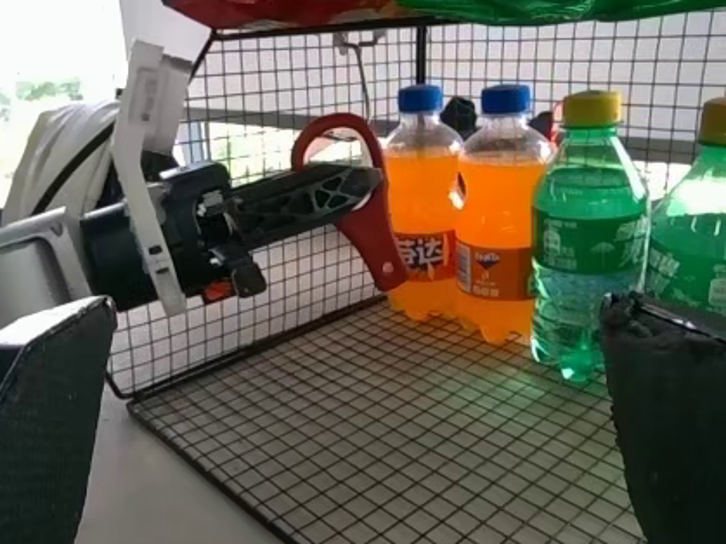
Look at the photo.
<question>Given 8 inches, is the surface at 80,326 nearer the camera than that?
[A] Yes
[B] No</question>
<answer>A</answer>
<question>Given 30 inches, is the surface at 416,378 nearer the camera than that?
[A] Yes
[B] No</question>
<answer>A</answer>
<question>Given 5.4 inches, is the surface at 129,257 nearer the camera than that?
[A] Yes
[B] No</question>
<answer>B</answer>
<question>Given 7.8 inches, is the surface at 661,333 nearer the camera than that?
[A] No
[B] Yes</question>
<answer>B</answer>
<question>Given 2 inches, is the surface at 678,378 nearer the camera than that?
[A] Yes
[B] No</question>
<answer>B</answer>
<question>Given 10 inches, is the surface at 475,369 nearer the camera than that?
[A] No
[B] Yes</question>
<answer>A</answer>
